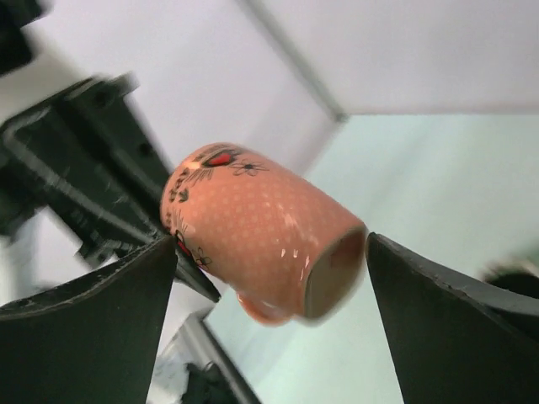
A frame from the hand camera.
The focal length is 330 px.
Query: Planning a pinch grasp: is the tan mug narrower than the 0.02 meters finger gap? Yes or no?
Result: No.
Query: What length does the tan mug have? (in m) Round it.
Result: I'd put the tan mug at 0.10 meters.
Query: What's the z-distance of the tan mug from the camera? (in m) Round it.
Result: 0.14 meters, roughly.
